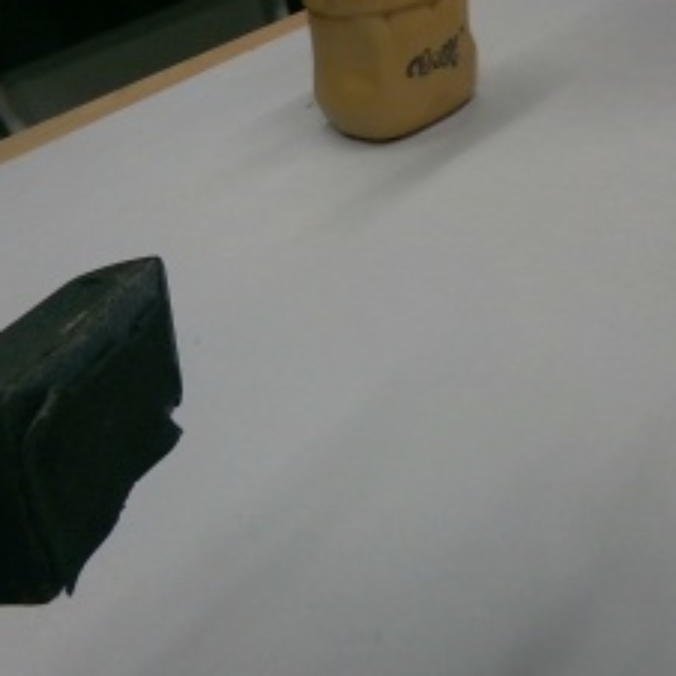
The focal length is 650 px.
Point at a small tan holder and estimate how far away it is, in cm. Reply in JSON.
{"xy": [387, 49], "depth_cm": 28.9}
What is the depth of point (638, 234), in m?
0.238
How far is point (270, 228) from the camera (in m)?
0.280
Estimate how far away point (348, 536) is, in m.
0.164
